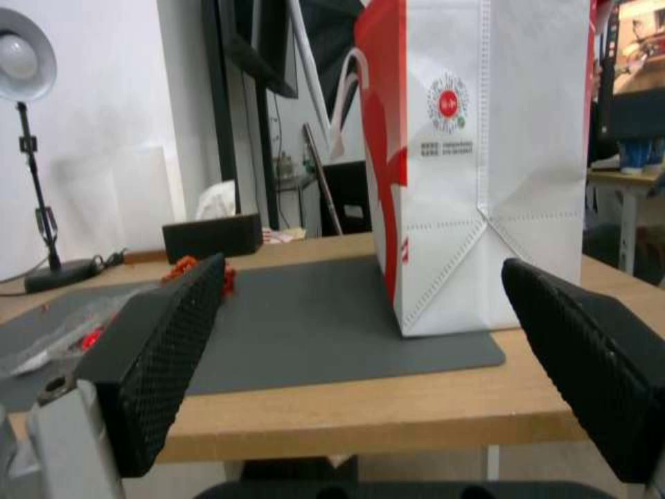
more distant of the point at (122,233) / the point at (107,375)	the point at (122,233)
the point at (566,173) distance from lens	33.9 centimeters
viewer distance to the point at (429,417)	26.4 centimeters
